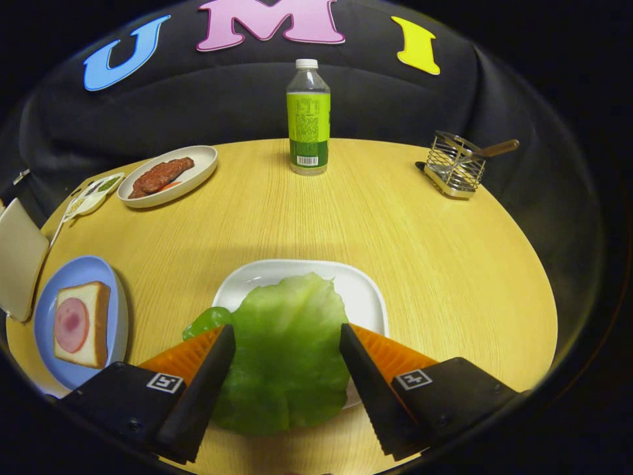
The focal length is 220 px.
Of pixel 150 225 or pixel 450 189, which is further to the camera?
pixel 450 189

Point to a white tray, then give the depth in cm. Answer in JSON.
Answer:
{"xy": [362, 290], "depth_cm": 17.2}

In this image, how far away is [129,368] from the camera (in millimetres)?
49

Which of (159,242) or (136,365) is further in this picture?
(159,242)

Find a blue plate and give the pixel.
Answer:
(79, 277)

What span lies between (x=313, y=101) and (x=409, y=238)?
227 mm

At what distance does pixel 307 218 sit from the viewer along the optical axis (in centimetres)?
25.3

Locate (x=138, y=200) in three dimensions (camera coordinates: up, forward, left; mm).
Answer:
(66, 229, 252)

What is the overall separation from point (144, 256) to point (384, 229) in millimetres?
288

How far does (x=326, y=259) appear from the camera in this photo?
0.209m

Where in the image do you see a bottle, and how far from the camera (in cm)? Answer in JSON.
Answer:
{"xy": [308, 125], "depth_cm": 25.5}

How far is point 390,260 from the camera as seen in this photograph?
20.9cm

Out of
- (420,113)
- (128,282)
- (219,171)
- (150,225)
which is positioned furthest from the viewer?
(420,113)

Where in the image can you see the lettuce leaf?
(283, 349)

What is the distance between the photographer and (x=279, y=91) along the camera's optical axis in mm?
406

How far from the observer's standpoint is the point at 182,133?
1.426ft

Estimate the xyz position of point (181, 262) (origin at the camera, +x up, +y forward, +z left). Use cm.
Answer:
(-2.9, 19.5, 14.2)

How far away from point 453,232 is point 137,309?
378 mm

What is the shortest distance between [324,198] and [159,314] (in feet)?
0.815

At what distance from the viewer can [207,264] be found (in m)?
0.197

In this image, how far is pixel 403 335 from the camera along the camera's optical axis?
14.8 centimetres
